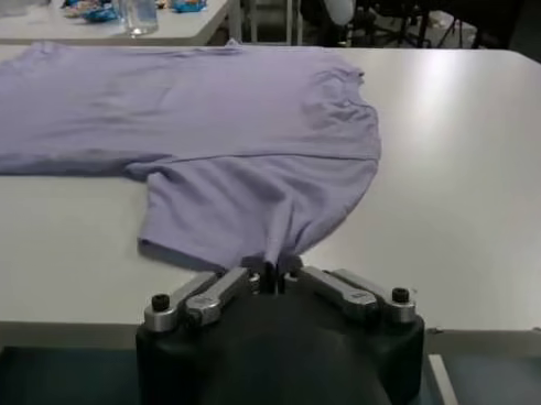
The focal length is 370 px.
Say which is more distant from the camera: pixel (131, 207) or pixel (19, 108). Reply in plain English.
Of pixel (131, 207) and pixel (19, 108), the more distant from the viewpoint is pixel (19, 108).
From this vantage point, how far off is pixel (484, 286)? [cm] Reply in plain English.
The distance between the lens and pixel (484, 286) is 21.7 centimetres.
Pick the nearer of pixel (227, 253) and pixel (451, 176). Reply in plain English.
Between pixel (227, 253) and pixel (451, 176), the one more in the foreground is pixel (227, 253).
